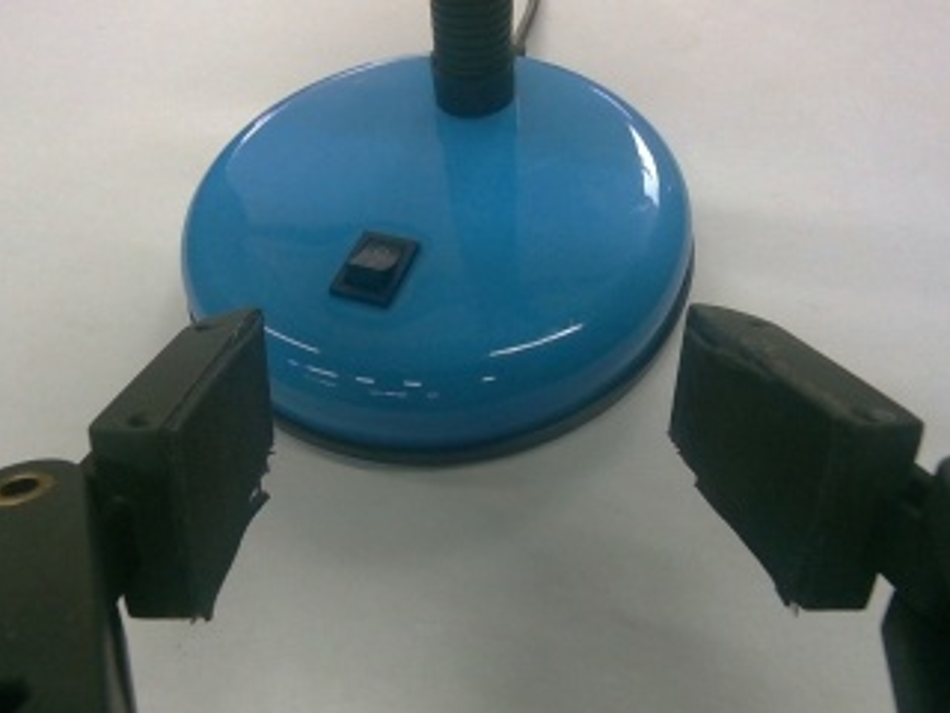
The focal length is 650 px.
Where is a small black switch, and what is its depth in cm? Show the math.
Location: (381, 256)
Endpoints: (352, 256), (400, 280)
Apparent span = sqrt((400 - 352)**2 + (280 - 256)**2) = 54 px
Actual span ~ 1.3 cm
Distance from the camera = focal length * actual span / apparent span = 650 * 1.3 / 54 = 15.6 cm
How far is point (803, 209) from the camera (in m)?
0.192
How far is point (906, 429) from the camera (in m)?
0.069
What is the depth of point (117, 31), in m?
0.293
